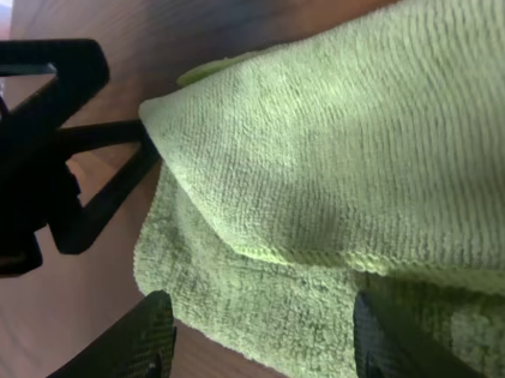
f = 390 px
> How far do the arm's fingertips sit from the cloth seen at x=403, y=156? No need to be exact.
approximately 5 cm
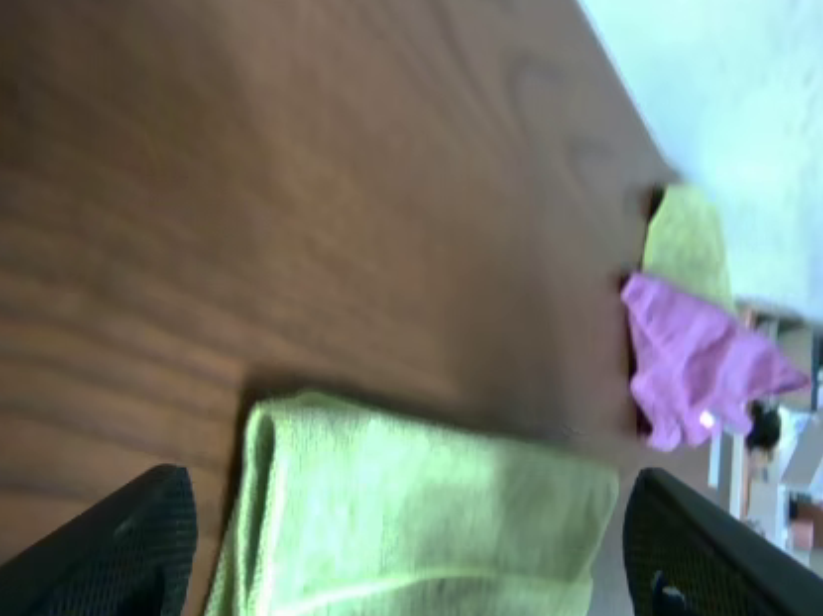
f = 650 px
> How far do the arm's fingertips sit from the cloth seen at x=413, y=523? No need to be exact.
approximately 18 cm
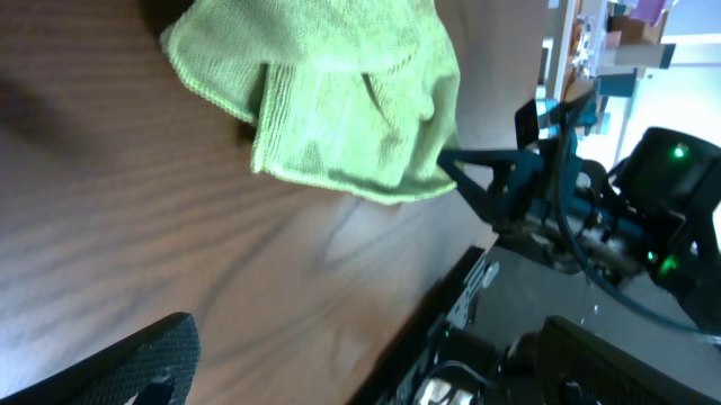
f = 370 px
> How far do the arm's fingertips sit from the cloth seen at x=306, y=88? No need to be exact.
approximately 13 cm
